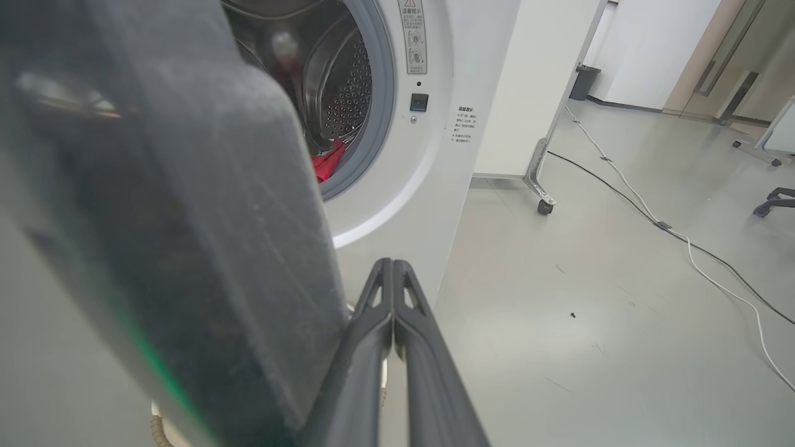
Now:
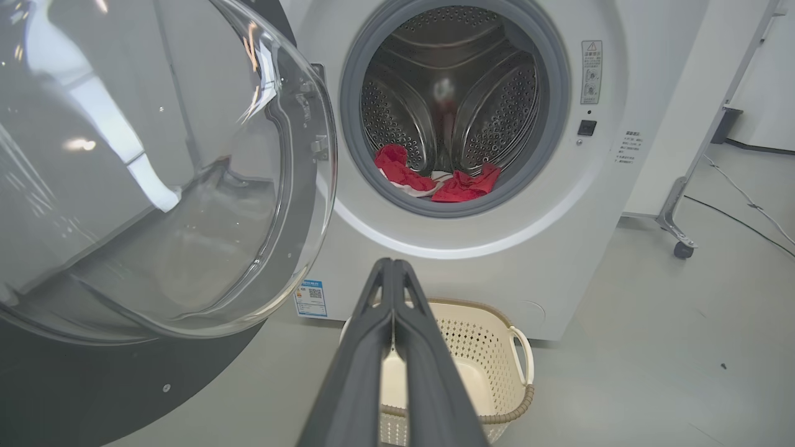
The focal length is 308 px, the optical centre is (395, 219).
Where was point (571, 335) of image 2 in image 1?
[439, 306]
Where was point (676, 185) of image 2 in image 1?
[538, 146]
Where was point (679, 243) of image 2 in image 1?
[541, 201]
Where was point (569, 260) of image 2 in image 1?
[421, 243]
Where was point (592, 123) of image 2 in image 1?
[424, 96]
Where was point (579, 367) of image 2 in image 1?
[444, 339]
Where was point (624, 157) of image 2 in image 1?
[460, 135]
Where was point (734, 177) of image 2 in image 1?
[591, 132]
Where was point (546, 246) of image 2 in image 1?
[395, 233]
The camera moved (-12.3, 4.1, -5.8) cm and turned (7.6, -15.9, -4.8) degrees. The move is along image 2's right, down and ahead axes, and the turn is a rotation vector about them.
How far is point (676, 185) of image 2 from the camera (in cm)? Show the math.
Match in image 1: (538, 146)
Lens distortion: too large to triangulate
Estimated depth ≈ 95.0 cm
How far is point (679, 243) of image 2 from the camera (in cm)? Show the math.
Match in image 1: (541, 201)
Lens distortion: too large to triangulate
Estimated depth ≈ 91.9 cm
